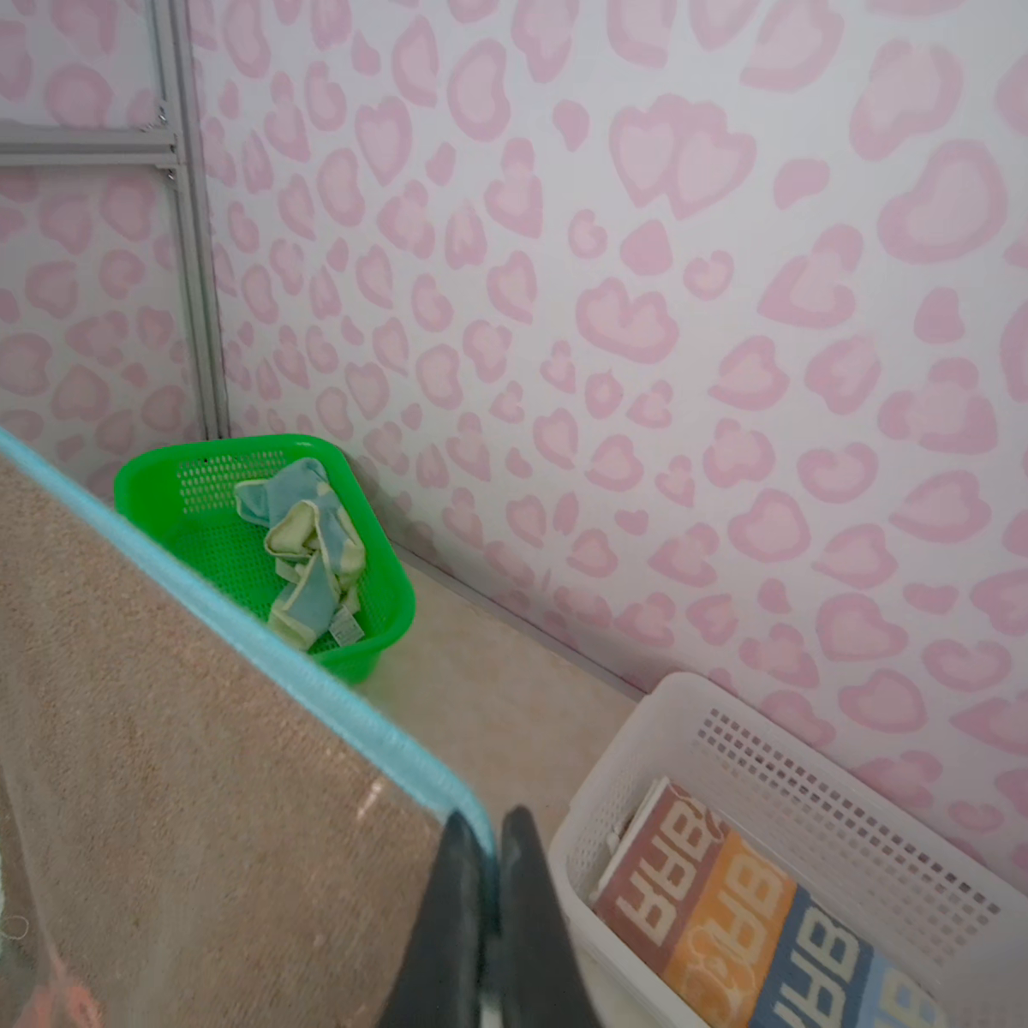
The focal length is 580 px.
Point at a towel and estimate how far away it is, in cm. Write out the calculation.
Position in the image: (311, 540)
Edges: (284, 469), (328, 627)
Apparent size = √((328 - 284)² + (627 - 469)²) = 164 px
True size ≈ 20.9 cm
Distance from the camera = focal length × true size / apparent size = 580 × 20.9 / 164 = 73.9 cm
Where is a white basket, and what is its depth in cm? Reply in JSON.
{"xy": [922, 901], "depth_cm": 48.8}
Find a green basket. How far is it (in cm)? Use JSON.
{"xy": [174, 487], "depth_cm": 73.5}
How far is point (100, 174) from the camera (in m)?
0.679
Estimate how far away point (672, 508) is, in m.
0.594
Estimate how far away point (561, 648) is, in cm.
73.0
